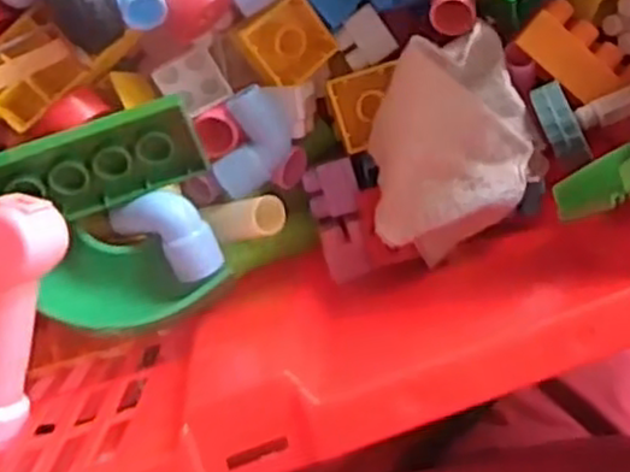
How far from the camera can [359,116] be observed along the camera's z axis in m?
0.352

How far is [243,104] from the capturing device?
0.342 m

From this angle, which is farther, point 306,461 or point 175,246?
point 175,246

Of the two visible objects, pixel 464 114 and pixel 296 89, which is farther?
pixel 296 89

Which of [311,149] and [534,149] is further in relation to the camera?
[311,149]

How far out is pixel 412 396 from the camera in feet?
0.860

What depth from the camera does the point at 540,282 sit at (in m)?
0.313

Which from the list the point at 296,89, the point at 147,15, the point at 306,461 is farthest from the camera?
the point at 296,89

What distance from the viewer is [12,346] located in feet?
1.053

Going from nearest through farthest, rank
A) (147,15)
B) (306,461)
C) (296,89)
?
1. (306,461)
2. (147,15)
3. (296,89)

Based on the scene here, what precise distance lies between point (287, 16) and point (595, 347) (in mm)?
186

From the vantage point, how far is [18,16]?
1.090 ft

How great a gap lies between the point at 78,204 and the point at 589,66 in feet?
0.690

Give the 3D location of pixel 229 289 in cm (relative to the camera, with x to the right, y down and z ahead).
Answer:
(-3.4, 2.1, 36.8)

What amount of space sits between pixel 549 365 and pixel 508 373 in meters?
0.013

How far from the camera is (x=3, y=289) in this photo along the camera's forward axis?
313 mm

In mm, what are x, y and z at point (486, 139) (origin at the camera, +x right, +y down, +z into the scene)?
(67, -38, 323)

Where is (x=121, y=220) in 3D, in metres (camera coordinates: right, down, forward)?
(-0.072, -0.007, 0.340)

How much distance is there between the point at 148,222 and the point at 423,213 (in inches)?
4.08

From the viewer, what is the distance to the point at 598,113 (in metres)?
0.334

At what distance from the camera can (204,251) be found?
1.095 feet

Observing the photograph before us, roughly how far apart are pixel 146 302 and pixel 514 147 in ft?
0.504
